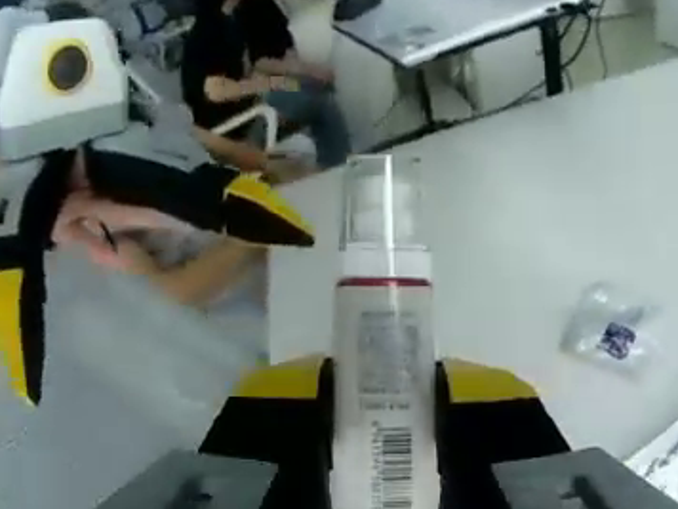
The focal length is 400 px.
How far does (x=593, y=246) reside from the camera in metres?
0.275

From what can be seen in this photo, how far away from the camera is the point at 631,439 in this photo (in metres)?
0.168

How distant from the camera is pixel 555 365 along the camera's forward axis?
0.225 meters

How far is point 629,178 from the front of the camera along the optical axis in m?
0.306

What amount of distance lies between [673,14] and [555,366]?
291.2cm

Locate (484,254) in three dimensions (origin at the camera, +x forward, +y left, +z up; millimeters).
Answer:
(315, -118, -2)

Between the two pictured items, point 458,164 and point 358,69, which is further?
point 358,69

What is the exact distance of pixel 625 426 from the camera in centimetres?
17.5

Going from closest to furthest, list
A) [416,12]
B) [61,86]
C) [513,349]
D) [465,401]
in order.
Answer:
[465,401], [61,86], [513,349], [416,12]

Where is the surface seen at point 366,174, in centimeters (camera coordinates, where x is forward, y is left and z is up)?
(12.6, -0.9, 2.5)

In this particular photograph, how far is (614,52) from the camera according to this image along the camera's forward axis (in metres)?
2.034

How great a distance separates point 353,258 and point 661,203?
1.047 ft

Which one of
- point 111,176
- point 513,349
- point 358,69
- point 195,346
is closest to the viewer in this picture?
point 111,176

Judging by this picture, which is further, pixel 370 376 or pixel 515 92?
pixel 515 92

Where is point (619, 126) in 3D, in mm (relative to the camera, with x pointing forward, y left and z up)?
(366, -323, 137)

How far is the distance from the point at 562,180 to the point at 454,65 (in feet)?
5.893

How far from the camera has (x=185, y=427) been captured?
0.904 ft

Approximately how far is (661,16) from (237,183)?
121.76 inches

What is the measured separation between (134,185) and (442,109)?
1890 millimetres

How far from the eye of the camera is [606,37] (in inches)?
87.82

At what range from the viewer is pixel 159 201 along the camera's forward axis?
191 mm

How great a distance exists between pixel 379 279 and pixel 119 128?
170 millimetres
